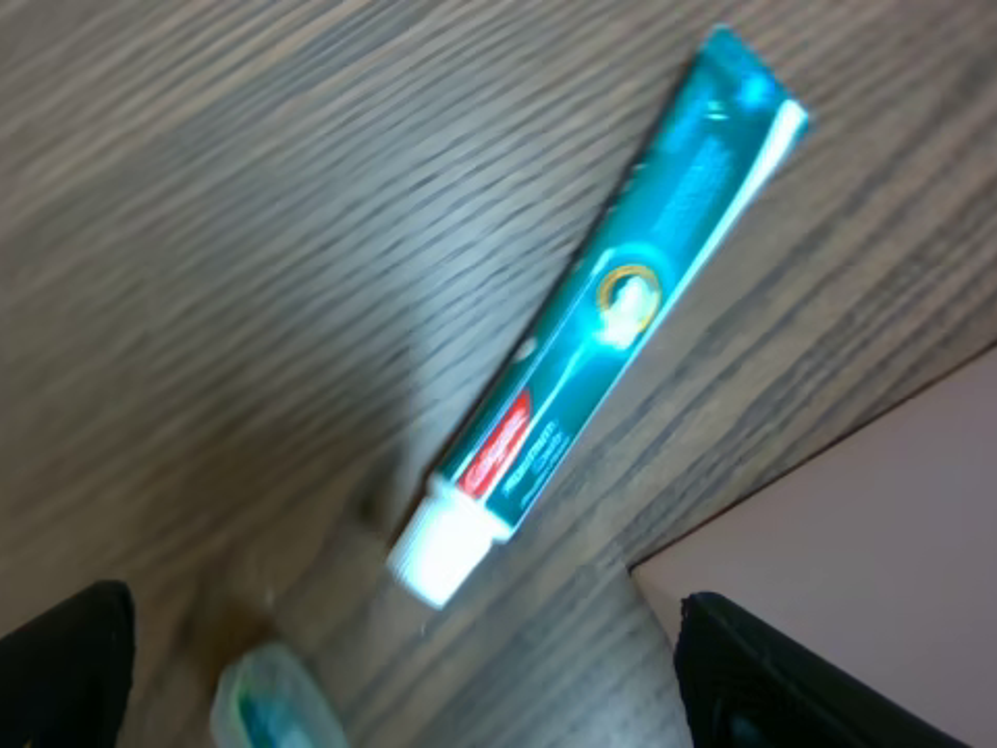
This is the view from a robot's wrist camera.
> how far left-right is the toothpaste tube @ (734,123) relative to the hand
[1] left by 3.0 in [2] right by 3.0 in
2
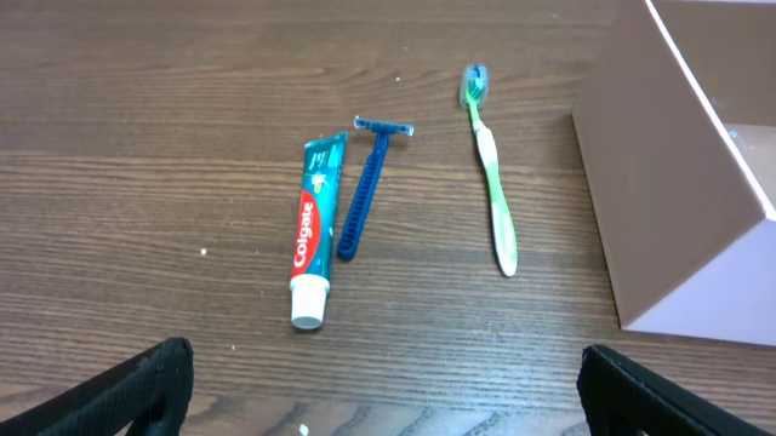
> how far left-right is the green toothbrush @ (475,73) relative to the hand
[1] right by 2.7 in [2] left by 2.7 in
1
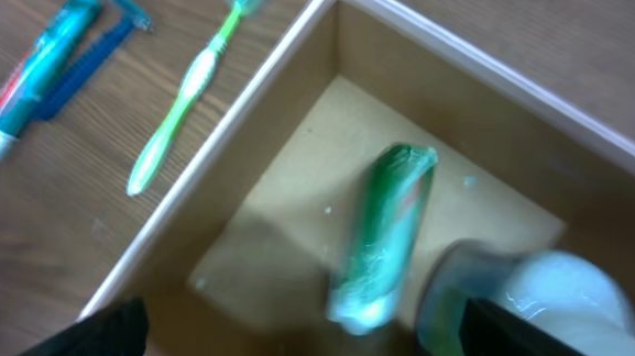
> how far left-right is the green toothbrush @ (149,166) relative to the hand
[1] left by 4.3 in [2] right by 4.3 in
1
